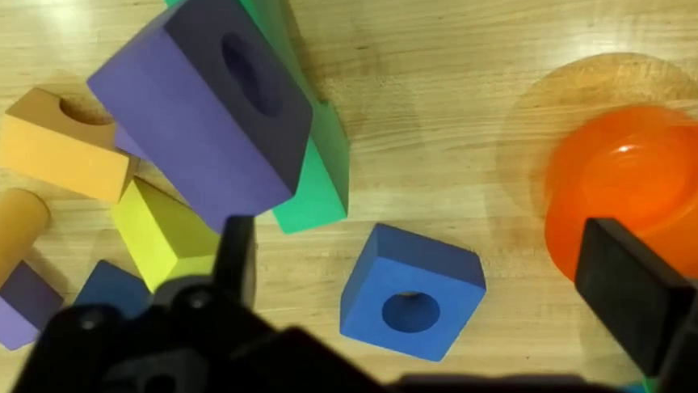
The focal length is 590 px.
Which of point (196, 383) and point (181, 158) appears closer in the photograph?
point (196, 383)

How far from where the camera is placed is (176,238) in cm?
37.6

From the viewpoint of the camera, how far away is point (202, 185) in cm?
21.0

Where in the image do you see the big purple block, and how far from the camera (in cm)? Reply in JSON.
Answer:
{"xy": [191, 124], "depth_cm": 19.6}

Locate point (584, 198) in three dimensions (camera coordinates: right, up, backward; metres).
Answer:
(0.149, -0.001, -0.388)

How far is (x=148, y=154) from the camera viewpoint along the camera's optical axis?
204mm

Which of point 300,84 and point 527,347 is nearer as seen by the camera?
point 300,84

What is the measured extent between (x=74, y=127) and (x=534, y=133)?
0.277 meters

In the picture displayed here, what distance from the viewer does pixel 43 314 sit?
436 millimetres

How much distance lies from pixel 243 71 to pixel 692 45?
0.255 m

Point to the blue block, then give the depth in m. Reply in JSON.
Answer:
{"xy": [417, 277], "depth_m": 0.385}

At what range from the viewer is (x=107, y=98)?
0.193 metres

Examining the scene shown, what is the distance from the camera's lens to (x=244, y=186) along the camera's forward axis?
0.209 metres

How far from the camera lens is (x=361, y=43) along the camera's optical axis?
1.107ft

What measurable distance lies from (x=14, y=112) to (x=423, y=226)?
26.7cm

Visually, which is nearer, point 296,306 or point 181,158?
point 181,158

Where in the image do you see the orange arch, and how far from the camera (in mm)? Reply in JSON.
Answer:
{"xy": [62, 160], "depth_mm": 341}

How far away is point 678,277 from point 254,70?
0.164 metres

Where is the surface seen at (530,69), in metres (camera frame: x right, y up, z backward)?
(0.103, 0.073, -0.345)

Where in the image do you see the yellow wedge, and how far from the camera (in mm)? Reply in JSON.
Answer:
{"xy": [163, 229], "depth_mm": 375}

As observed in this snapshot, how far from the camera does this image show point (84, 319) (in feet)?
0.331
